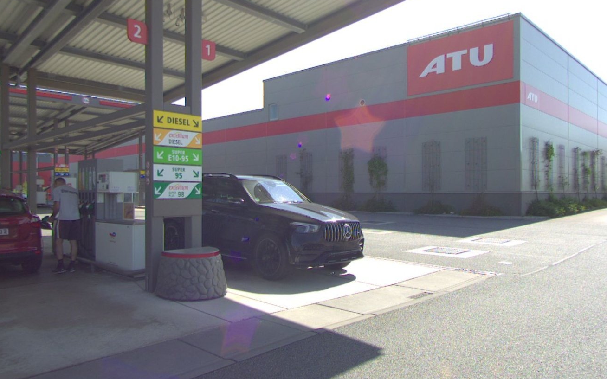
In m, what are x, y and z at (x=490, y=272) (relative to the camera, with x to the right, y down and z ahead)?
(3.39, 1.46, 8.70)

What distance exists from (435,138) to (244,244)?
62.4 feet

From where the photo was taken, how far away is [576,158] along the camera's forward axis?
96.2 ft

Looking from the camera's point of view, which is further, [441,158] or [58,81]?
[441,158]

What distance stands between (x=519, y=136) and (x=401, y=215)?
644 centimetres

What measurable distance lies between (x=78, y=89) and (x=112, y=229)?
894 cm

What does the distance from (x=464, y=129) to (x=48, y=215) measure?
20.8 meters

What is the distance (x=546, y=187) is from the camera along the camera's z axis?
81.3 feet

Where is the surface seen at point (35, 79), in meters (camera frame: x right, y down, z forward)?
(-8.35, -3.31, 13.72)

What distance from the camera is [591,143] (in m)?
32.4

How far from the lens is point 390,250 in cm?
1135

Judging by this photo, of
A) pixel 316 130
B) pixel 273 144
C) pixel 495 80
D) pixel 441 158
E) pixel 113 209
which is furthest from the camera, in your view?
pixel 273 144

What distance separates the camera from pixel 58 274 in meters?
7.55

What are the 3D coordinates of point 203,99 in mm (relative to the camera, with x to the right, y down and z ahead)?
(-1598, -1366, 7199)

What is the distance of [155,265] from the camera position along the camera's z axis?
6476 mm

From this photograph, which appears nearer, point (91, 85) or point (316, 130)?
point (91, 85)

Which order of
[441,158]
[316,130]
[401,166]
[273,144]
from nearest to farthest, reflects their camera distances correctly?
[441,158] < [401,166] < [316,130] < [273,144]

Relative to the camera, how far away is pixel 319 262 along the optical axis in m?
7.40

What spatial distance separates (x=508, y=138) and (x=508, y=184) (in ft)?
6.95

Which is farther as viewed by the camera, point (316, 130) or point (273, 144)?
point (273, 144)

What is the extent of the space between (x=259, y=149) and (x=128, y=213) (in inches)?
1040

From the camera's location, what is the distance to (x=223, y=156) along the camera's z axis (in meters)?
37.1

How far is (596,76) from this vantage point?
33462 millimetres
